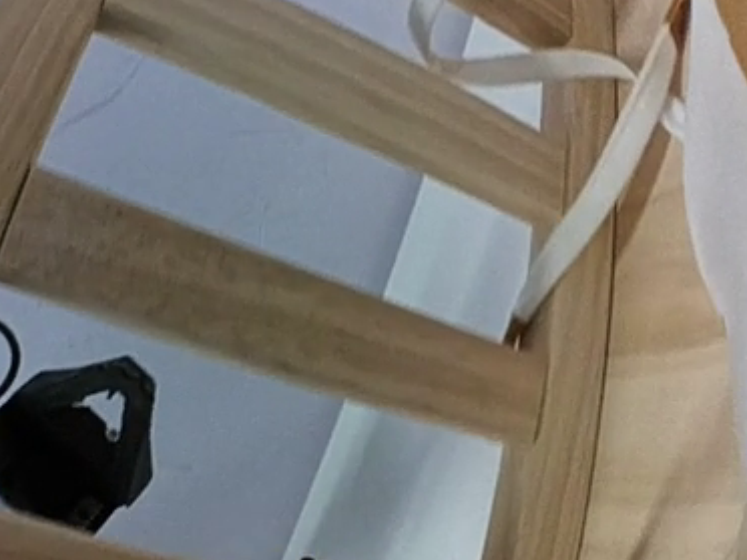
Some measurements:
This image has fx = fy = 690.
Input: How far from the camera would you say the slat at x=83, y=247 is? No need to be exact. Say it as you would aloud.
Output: Fourteen centimetres.
